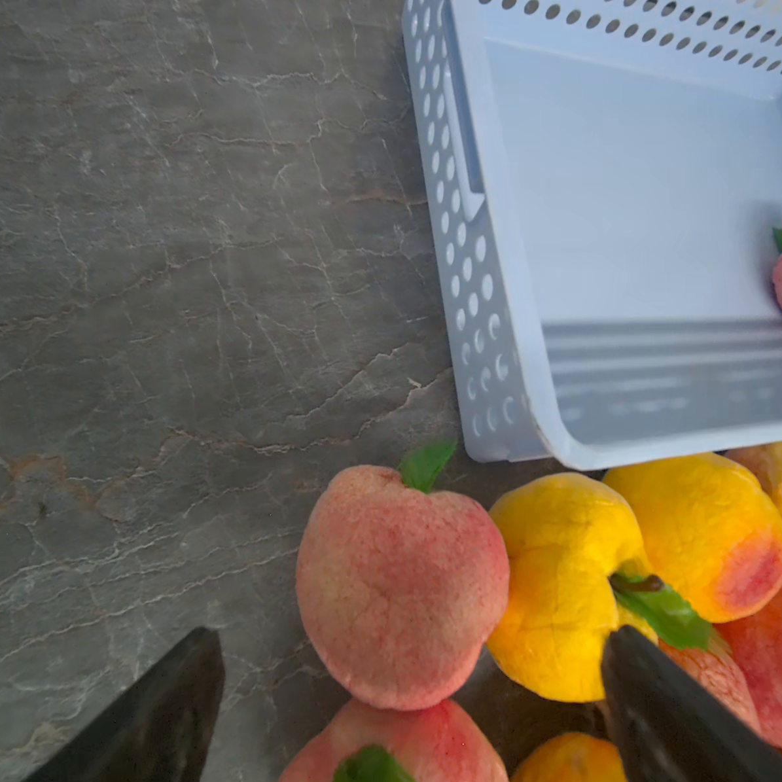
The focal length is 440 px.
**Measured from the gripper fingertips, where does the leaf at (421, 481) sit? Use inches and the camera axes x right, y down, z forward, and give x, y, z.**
0.1, -0.9, 2.1

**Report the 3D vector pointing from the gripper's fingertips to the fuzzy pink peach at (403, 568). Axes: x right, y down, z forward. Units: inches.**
-0.1, -0.2, 1.1

